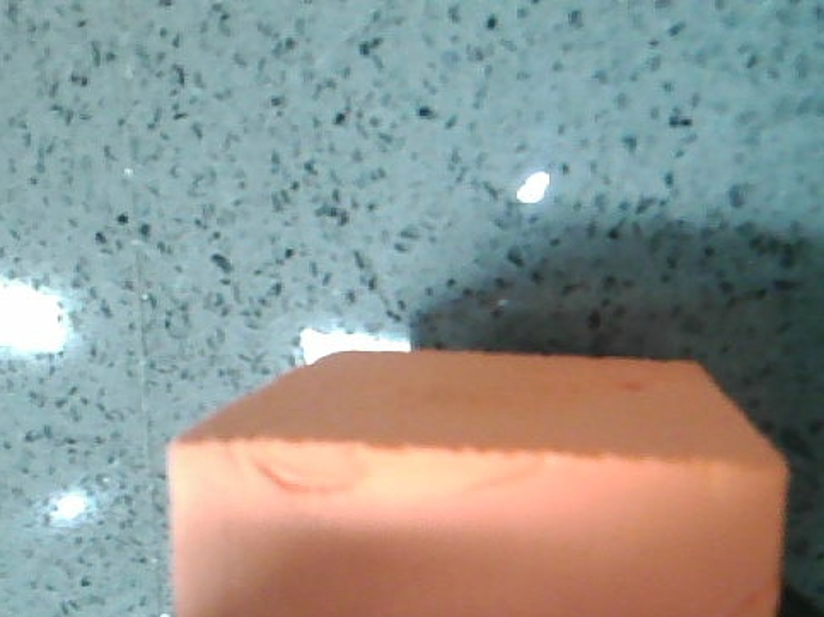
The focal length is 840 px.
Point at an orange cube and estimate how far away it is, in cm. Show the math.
Position in the image: (476, 582)
Opposite edges: (173, 584), (780, 584)
Span in the image = 780 - 173 = 607 px
True span ≈ 5.4 cm
Depth = focal length · true span / span in the image = 840 · 5.4 / 607 = 7.5 cm
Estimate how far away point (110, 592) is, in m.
0.187
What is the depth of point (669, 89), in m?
0.127
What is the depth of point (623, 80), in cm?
12.9
